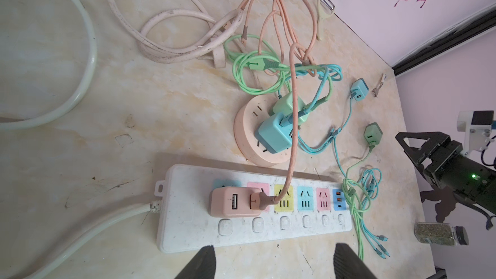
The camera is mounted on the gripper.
When the pink adapter located at 234,203 and the white power strip located at 187,216 are compared, the object farther from the robot's fingertips is the white power strip.
To align with the gripper, the round pink socket located at 249,134 must be shifted in the image frame to the right.
Looking at the image, the round pink socket located at 249,134 is positioned relative to the white power strip located at 187,216 in this vertical direction: up.
